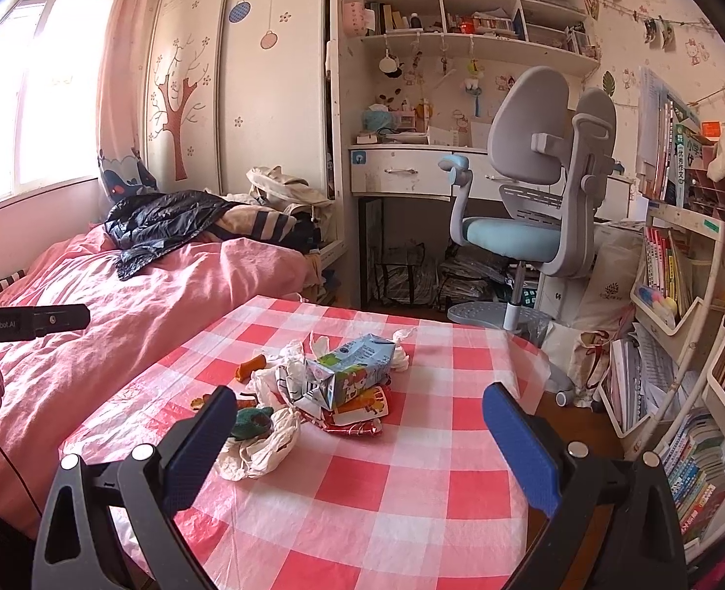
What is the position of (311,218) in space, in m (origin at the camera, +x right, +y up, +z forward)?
(-0.193, 0.289, 1.100)

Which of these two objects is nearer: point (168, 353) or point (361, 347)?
point (361, 347)

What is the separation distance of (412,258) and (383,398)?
127.7 cm

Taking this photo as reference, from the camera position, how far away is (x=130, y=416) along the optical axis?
271mm

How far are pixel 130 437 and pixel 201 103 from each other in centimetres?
154.3

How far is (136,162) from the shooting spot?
1.121 metres

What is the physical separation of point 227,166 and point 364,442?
142.1cm

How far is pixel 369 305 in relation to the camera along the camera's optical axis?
1.501 m

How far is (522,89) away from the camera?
0.486m

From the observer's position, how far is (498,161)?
1.997ft

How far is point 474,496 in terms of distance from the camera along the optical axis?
0.670 feet

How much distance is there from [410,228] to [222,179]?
3.477 ft

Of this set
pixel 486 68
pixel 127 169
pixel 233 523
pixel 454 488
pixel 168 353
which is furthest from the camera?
pixel 486 68

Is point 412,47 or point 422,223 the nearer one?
point 412,47

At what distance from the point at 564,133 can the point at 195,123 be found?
1.563 metres

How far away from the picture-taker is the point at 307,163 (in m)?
1.164

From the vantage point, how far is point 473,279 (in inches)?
54.62

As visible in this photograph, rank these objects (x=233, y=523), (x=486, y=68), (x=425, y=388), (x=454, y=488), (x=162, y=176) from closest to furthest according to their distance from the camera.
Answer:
(x=233, y=523) < (x=454, y=488) < (x=425, y=388) < (x=486, y=68) < (x=162, y=176)

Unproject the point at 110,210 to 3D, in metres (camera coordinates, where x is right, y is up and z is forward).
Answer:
(-1.193, 0.415, 1.013)

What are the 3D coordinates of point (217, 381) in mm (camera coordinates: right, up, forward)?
(-193, -114, 358)

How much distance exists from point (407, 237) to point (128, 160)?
162.0cm

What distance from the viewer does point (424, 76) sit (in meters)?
1.306

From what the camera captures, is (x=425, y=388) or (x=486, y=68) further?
(x=486, y=68)
